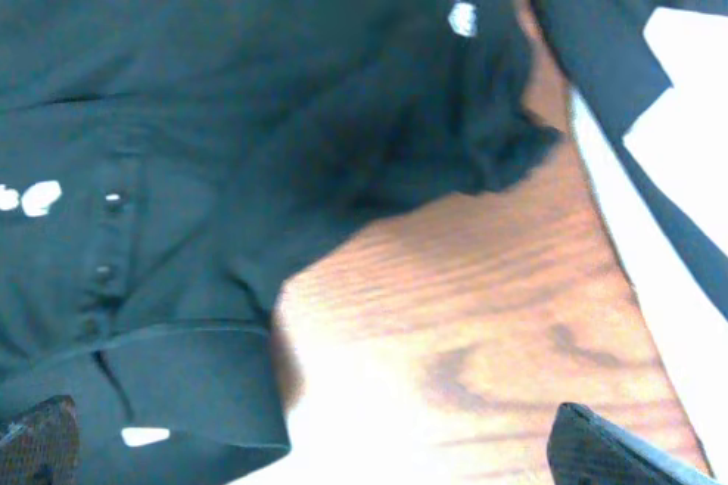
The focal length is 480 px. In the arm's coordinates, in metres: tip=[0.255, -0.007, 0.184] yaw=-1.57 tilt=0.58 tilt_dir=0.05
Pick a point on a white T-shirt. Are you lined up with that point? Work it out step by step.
White T-shirt: pixel (716, 221)
Where the gripper would land: (326, 369)
Offset right in the picture ≈ 0.209 m
Offset up in the picture ≈ 0.080 m
Picture right, in the arm's axes = (cos(yaw), sin(yaw)) = (cos(-1.57), sin(-1.57)) = (0.001, -1.000)
Picture up, in the arm's axes = (-sin(yaw), cos(yaw)) = (1.000, 0.001)
Move = offset right × picture right + offset up × picture up = 0.209 × (0.001, -1.000) + 0.080 × (1.000, 0.001) = (0.080, -0.209) m
Target = tip + move = (0.255, -0.007) + (0.080, -0.209) = (0.335, -0.216) m
Distance to move = √(0.080² + (-0.209)²) = 0.224 m
Lined up (within 0.02 m)? 0.224 ≥ 0.02, so no
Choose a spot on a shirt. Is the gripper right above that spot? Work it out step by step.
Shirt: pixel (140, 176)
Where the gripper would land: (326, 369)
Offset right in the picture ≈ -0.118 m
Offset up in the picture ≈ 0.120 m
Picture right, in the arm's axes = (cos(yaw), sin(yaw)) = (cos(-1.57), sin(-1.57)) = (0.001, -1.000)
Picture up, in the arm's axes = (-sin(yaw), cos(yaw)) = (1.000, 0.001)
Move = offset right × picture right + offset up × picture up = -0.118 × (0.001, -1.000) + 0.120 × (1.000, 0.001) = (0.120, 0.118) m
Target = tip + move = (0.255, -0.007) + (0.120, 0.118) = (0.375, 0.111) m
Distance to move = √(0.120² + 0.118²) = 0.168 m
Lined up (within 0.02 m)? 0.168 ≥ 0.02, so no
